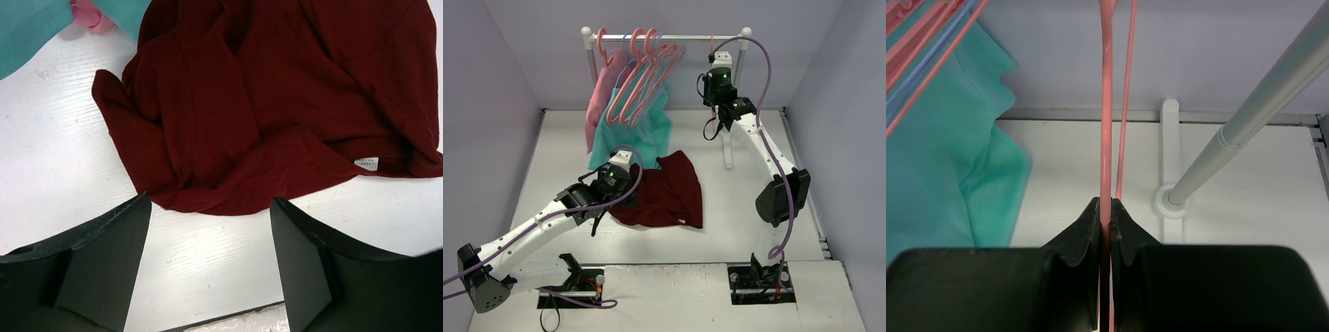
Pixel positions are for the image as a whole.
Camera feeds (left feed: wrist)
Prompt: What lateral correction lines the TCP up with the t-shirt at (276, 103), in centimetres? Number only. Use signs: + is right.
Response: 6.4

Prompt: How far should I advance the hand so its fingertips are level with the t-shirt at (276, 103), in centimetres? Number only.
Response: 14.7

